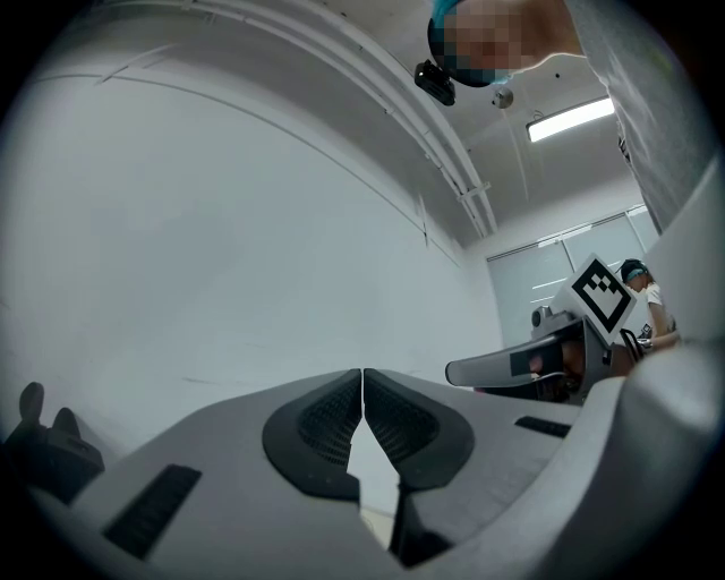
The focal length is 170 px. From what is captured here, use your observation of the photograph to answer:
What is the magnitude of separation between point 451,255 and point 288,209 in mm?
1728

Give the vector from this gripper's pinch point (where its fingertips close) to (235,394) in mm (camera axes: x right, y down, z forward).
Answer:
(-326, 216, 223)

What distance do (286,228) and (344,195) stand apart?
0.413 meters

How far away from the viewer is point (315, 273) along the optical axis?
0.591m

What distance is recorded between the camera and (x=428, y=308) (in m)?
1.063

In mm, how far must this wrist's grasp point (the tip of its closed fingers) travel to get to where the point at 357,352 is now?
543

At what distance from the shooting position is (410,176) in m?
1.692

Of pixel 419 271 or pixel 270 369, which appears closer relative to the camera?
pixel 270 369

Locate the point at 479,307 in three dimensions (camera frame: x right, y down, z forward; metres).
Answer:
(1.471, 0.238, 1.866)

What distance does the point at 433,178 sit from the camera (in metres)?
2.037

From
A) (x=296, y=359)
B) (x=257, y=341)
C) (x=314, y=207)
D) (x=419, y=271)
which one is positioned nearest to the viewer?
(x=257, y=341)

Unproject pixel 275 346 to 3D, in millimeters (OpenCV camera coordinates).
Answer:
(-241, 164, 442)

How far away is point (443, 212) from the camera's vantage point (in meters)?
2.109

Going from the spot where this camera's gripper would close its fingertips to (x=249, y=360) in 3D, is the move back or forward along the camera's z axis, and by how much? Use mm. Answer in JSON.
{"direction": "forward", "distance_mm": 275}

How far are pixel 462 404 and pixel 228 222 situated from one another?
622mm

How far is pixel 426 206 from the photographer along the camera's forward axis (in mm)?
1692

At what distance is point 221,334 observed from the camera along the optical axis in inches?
13.96

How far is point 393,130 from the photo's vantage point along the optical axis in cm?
167.7

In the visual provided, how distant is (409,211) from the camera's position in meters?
1.277

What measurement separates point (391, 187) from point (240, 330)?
1396 millimetres

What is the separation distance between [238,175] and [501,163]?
2979 mm

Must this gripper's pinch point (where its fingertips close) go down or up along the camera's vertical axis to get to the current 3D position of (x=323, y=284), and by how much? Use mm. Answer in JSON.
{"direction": "up", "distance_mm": 66}

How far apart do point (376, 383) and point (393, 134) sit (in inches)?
101.29

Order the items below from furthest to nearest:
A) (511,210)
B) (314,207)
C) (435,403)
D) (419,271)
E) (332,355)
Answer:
1. (511,210)
2. (419,271)
3. (314,207)
4. (332,355)
5. (435,403)

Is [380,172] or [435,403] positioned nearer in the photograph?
[435,403]

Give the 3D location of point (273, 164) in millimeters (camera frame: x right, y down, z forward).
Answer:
(-355, -505, 563)

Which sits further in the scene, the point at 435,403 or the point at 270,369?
the point at 270,369
